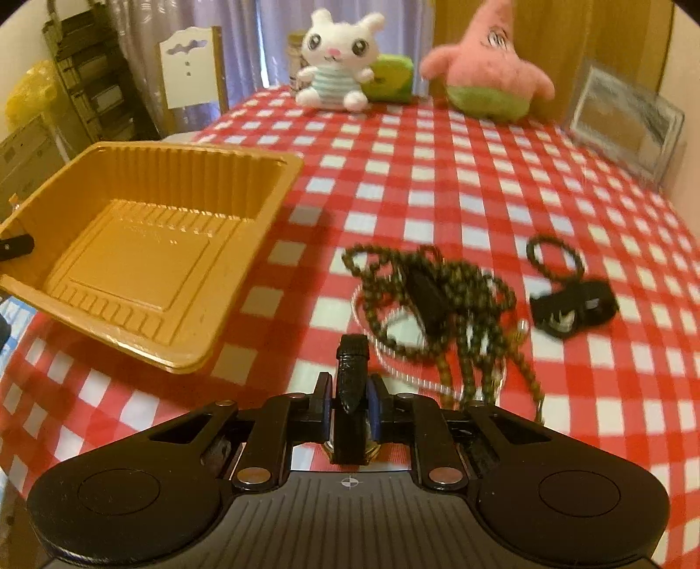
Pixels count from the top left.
Check which of the black wristwatch at (x=351, y=377) and the pink star plush at (x=486, y=75) is farther from the camera.
=> pink star plush
How far back from the lens is the point at (x=180, y=307) (centimetres)? Digits only.
=> 23.6
The point at (x=306, y=176) nearer to the lens than the point at (x=456, y=40)? Answer yes or no.
=> yes
The white bunny plush at (x=337, y=61) is how far from the camera (centimetres)? Digits only.
=> 40.4
